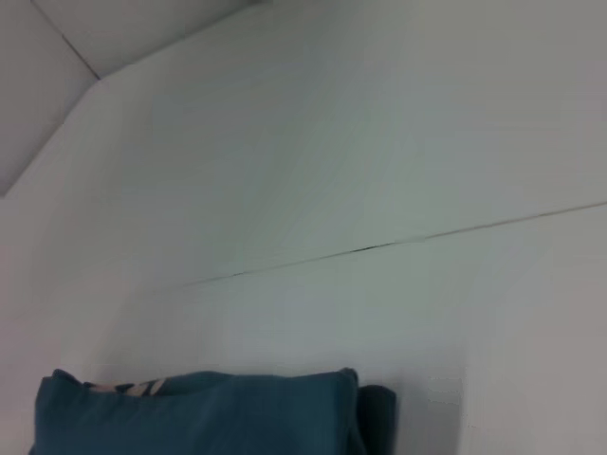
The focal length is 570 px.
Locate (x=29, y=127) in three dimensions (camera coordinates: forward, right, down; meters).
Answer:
(1.021, -0.491, -0.181)

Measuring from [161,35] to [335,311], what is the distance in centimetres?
80.4

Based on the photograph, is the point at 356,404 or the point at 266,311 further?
the point at 266,311

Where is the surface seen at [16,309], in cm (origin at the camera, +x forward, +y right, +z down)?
(63.3, -31.9, 8.6)

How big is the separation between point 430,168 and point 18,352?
42.7cm

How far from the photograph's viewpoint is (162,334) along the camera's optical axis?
0.454 m

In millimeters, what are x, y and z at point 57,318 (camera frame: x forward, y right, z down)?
(565, -245, 86)

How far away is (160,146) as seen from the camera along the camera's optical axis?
2.399ft

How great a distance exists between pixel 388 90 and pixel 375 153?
8.9cm

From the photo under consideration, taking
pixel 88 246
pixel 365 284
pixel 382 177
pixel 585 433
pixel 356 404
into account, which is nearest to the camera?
pixel 585 433

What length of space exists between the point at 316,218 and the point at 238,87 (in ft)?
1.122

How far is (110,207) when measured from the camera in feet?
2.246

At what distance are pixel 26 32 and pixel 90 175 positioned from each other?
1.324 ft

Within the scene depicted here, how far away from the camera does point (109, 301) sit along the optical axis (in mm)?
531

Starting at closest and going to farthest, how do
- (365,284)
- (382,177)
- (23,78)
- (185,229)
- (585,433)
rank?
1. (585,433)
2. (365,284)
3. (382,177)
4. (185,229)
5. (23,78)

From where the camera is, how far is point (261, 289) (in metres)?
0.426

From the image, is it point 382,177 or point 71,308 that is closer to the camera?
point 382,177

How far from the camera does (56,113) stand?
1067mm

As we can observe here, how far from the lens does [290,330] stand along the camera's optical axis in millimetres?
381

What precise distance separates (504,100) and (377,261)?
0.161 meters

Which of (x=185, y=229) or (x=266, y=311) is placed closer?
(x=266, y=311)

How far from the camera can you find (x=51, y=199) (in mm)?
813

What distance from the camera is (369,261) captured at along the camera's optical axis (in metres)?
0.386
